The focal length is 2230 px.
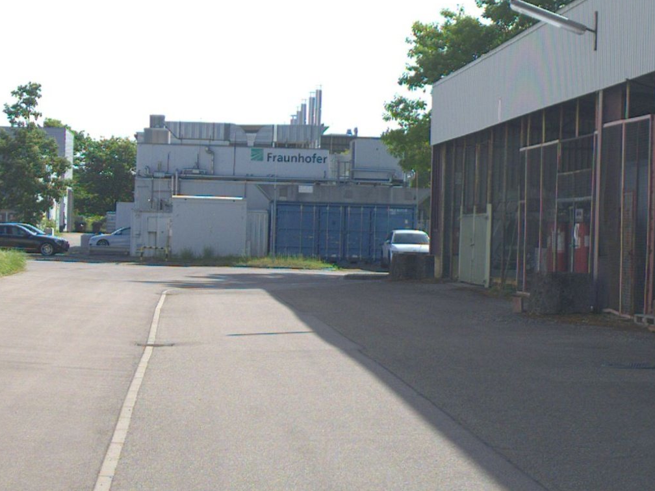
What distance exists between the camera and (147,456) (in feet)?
49.0

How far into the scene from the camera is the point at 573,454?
49.0ft

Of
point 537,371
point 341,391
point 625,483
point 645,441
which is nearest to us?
point 625,483

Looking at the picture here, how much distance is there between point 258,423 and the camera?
57.3ft

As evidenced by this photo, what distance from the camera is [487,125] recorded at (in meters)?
56.8

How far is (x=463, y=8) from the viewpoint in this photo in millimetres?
76232

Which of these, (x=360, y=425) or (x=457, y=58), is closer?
(x=360, y=425)

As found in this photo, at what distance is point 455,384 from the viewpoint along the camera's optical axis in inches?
831

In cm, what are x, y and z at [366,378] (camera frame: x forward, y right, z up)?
(2201, 39, -130)

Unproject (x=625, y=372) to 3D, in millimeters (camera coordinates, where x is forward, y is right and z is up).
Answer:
(23043, 3059, -1300)

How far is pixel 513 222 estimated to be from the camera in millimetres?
54827

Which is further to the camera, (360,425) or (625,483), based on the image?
(360,425)

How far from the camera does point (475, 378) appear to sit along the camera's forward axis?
2213 cm

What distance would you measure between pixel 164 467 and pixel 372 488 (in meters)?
1.75

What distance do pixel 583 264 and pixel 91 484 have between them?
33.3m

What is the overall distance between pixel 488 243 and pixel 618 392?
38.2 meters

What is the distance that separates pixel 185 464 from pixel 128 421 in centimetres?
293

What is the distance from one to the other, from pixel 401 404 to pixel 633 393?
8.59ft

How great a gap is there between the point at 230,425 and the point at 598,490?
475cm

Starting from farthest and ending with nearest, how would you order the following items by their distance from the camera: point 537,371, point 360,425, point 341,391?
point 537,371 > point 341,391 > point 360,425

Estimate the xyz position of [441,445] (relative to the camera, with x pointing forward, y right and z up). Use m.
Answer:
(15.46, 0.79, -1.38)

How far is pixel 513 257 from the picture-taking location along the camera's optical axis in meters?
54.5

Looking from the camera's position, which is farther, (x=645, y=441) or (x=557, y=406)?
(x=557, y=406)
